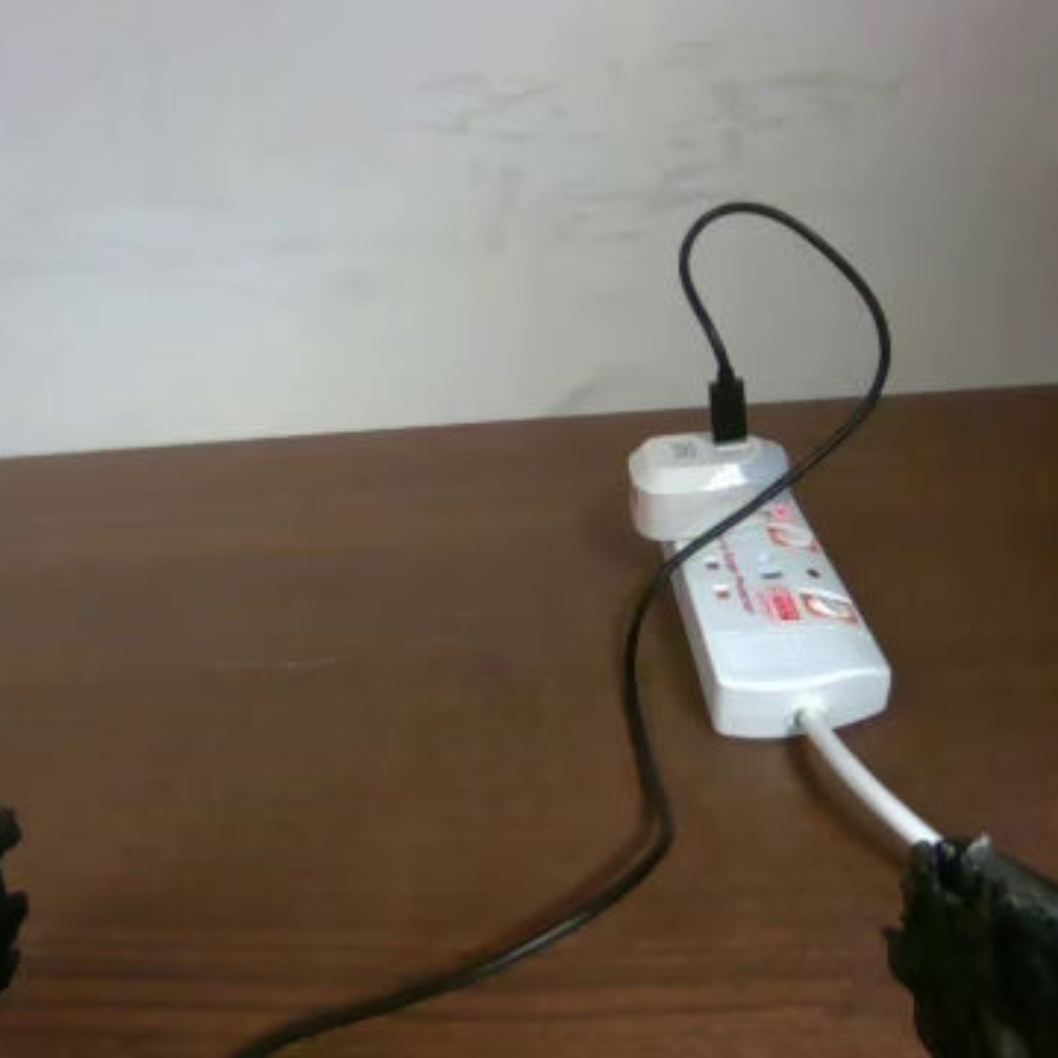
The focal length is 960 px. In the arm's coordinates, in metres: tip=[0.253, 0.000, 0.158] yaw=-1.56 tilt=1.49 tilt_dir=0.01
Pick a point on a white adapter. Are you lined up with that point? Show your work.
White adapter: pixel (786, 650)
Going straight down, the gripper lands: below the picture
Gap right in the picture ≈ 0.102 m
Gap up in the picture ≈ 0.220 m
Picture right, in the arm's axes = (cos(yaw), sin(yaw)) = (cos(-1.56), sin(-1.56)) = (0.011, -1.000)
Picture up, in the arm's axes = (-sin(yaw), cos(yaw)) = (1.000, 0.011)
Move = gap right × picture right + gap up × picture up = 0.102 × (0.011, -1.000) + 0.220 × (1.000, 0.011) = (0.221, -0.100) m
Target = tip + move = (0.253, 0.000) + (0.221, -0.100) = (0.474, -0.100) m
Distance to move = √(0.221² + (-0.100)²) = 0.243 m
Lined up (within 0.02 m)? 0.243 ≥ 0.02, so no
